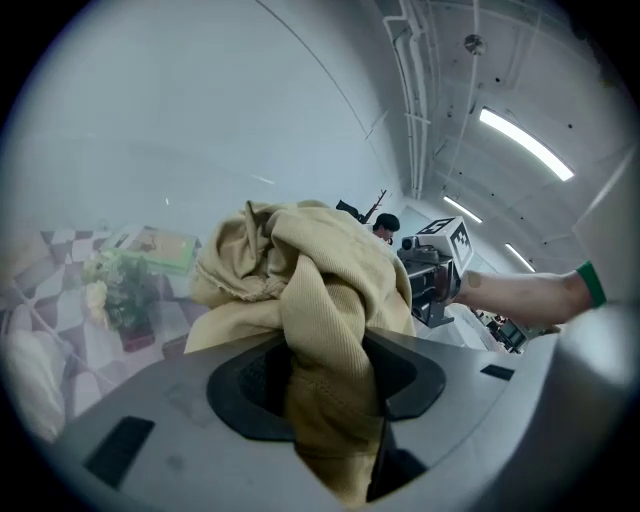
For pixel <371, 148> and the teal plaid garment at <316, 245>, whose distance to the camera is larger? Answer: teal plaid garment not visible
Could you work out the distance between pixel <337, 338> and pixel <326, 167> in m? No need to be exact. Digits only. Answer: 1.9
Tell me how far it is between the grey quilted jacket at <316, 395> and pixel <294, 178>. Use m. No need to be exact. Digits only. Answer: not in this picture
